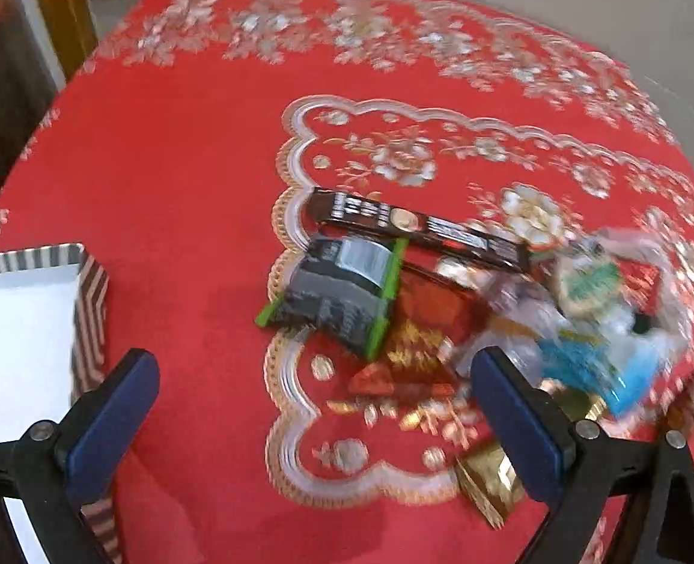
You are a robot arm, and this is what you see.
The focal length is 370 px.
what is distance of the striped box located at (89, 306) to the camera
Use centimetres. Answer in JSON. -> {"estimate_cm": 15.0}
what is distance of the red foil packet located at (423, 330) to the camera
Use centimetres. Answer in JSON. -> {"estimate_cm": 17.1}
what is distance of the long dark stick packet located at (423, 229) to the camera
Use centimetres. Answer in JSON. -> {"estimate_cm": 21.8}
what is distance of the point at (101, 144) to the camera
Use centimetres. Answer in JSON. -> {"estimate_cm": 22.0}
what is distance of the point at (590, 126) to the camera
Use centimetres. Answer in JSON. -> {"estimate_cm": 33.6}
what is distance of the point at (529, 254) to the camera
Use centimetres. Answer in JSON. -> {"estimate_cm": 23.0}
